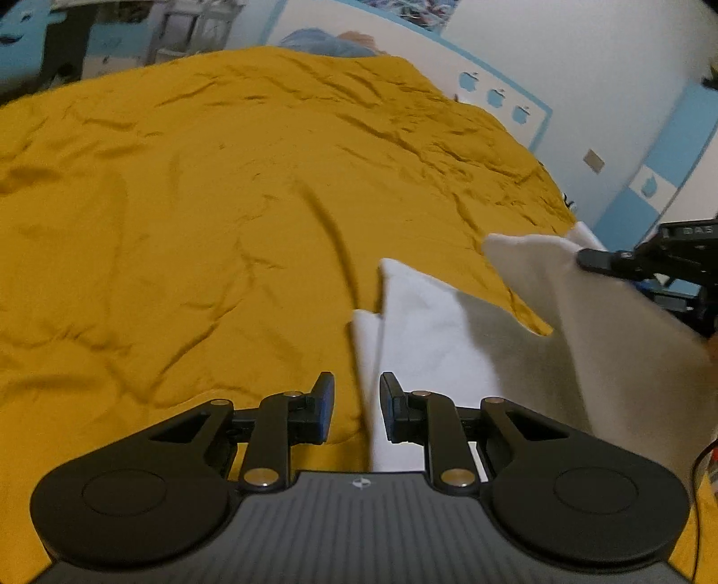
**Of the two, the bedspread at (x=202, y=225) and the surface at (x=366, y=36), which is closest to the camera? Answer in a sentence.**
In the depth comparison of the bedspread at (x=202, y=225) and the surface at (x=366, y=36), the closer one is the bedspread at (x=202, y=225).

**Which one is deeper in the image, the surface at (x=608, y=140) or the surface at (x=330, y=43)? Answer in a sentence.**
Seen from the camera, of the surface at (x=330, y=43) and the surface at (x=608, y=140) the further one is the surface at (x=608, y=140).

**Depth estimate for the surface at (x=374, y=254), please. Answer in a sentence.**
Relative to the camera, the surface at (x=374, y=254) sits at a depth of 34.6 centimeters.

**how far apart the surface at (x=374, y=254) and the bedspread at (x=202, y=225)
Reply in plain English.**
Straight-line distance, the surface at (x=374, y=254) to the bedspread at (x=202, y=225): 17.5 centimeters.

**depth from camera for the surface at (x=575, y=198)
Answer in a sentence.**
The depth of the surface at (x=575, y=198) is 170.8 centimeters.

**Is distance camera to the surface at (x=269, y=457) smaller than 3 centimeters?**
No.

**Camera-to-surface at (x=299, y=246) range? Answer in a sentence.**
The camera is separated from the surface at (x=299, y=246) by 30.1 centimeters.

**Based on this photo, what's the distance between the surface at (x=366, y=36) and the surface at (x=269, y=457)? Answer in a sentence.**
A string stretched from the surface at (x=366, y=36) to the surface at (x=269, y=457) would measure 178.0 centimeters.

